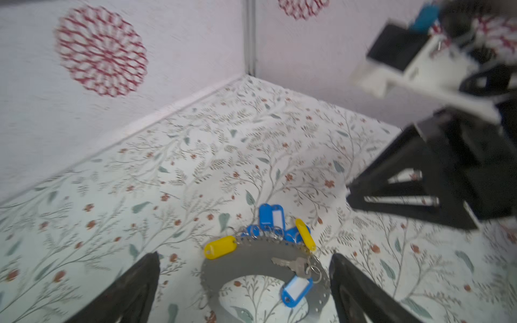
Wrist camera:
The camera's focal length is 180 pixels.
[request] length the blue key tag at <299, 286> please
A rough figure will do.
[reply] approx. 0.04 metres
